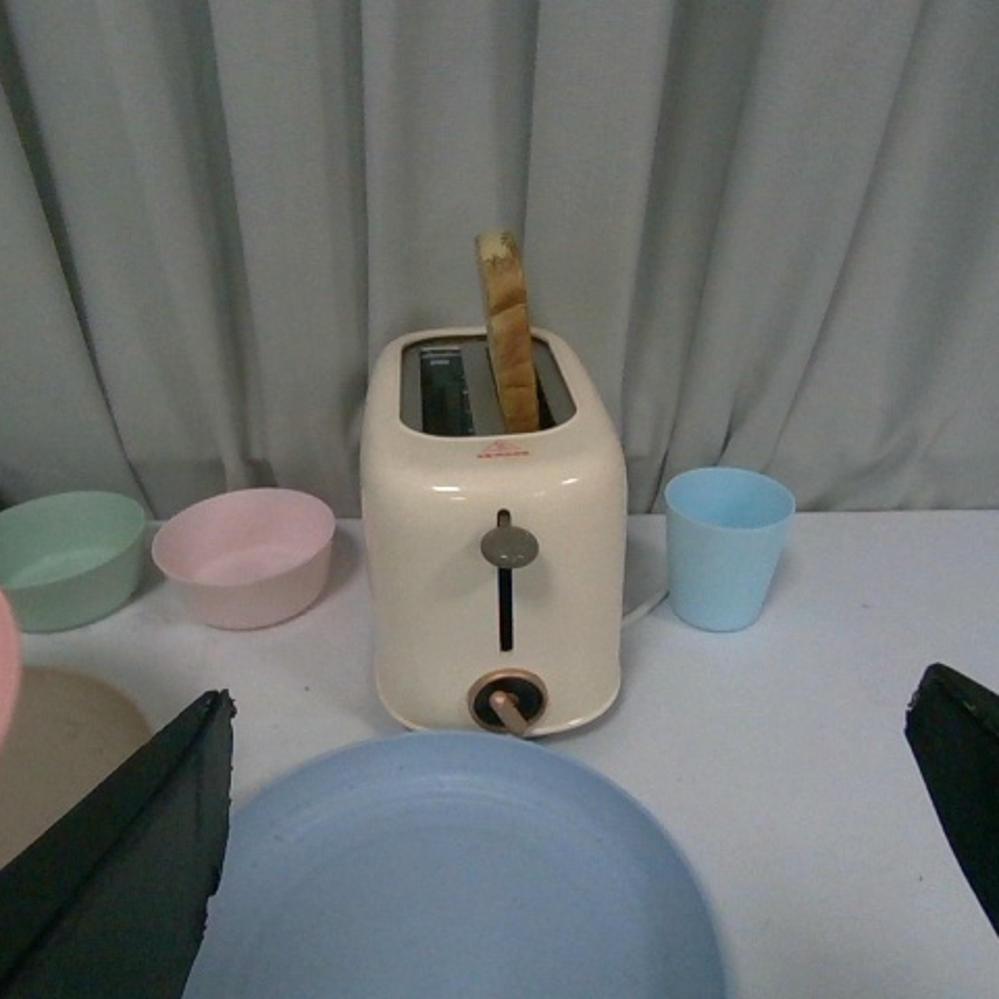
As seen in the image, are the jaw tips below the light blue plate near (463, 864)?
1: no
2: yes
1
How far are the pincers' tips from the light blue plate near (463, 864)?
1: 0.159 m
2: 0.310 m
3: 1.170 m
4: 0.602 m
2
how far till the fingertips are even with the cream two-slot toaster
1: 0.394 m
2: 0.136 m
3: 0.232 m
3
